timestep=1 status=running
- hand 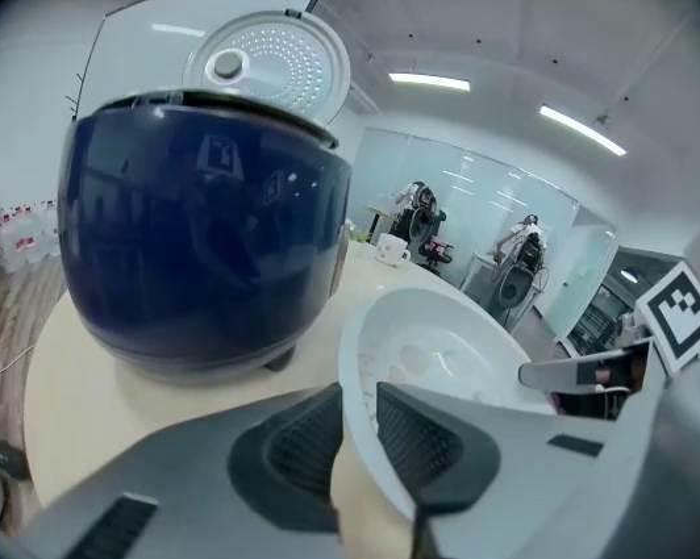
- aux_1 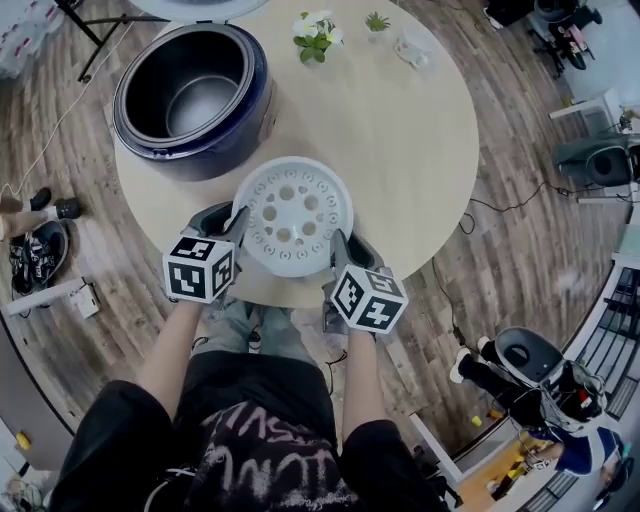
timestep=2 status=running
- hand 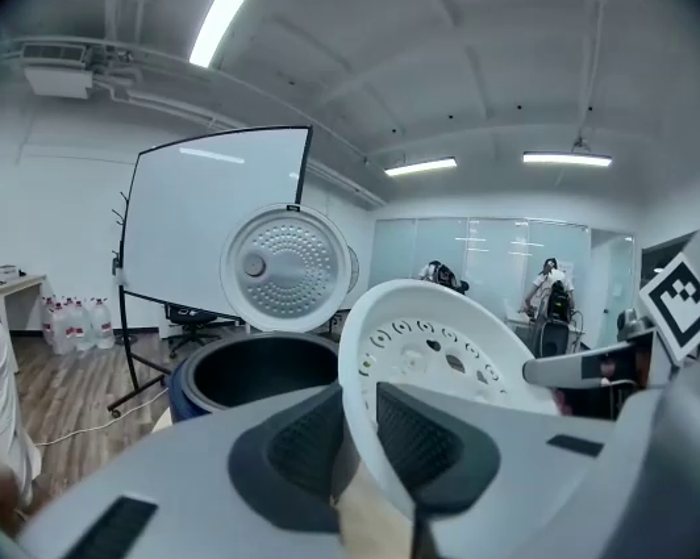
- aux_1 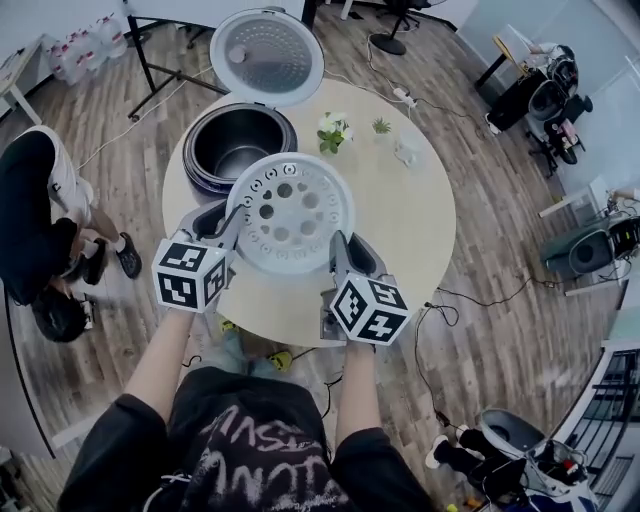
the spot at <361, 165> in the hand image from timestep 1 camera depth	13.3 feet
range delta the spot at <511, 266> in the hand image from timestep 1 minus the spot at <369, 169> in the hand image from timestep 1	-7.3 feet
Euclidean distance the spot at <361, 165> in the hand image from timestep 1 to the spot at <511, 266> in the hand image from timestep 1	11.9 feet
